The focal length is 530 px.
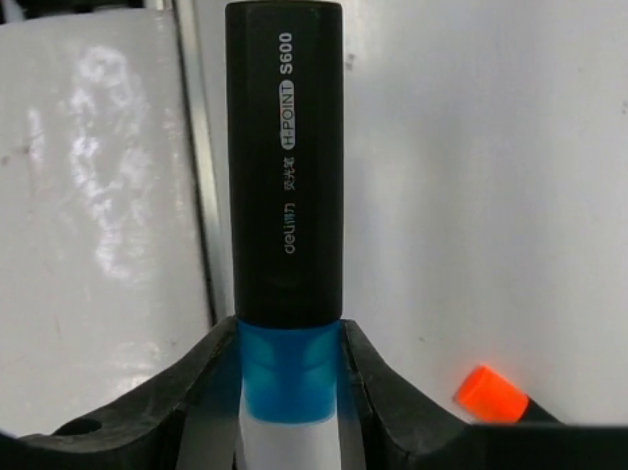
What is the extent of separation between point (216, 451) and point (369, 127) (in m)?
0.233

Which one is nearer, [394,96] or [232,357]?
[232,357]

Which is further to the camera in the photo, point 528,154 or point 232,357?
point 528,154

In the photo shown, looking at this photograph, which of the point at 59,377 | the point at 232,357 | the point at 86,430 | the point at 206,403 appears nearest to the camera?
the point at 86,430

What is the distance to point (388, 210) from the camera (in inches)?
12.05

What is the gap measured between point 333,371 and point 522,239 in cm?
21.2

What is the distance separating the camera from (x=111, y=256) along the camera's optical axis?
299 millimetres

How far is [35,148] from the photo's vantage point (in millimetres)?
297

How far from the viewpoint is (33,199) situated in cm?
29.8

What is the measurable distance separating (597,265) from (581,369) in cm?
6.3

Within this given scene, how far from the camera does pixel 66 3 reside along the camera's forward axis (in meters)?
0.291

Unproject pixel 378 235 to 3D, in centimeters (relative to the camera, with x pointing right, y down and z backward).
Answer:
(3.7, 0.0, -30.6)

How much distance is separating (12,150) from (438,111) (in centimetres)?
24.2

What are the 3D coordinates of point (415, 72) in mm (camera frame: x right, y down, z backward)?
(58, -92, -304)

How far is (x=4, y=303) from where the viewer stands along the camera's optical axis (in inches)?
11.80

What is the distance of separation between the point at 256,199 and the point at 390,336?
0.209m

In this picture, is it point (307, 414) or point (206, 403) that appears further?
point (307, 414)

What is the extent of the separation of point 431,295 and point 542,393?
0.296ft

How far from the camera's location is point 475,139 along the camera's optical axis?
0.306 meters

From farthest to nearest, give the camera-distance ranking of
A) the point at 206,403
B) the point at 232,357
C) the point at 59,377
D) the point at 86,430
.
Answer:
the point at 59,377 → the point at 232,357 → the point at 206,403 → the point at 86,430

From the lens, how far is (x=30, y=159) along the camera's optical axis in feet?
0.974

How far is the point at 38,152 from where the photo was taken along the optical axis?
29.7 cm

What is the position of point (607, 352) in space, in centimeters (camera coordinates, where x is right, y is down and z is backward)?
(17.5, 7.0, -31.1)
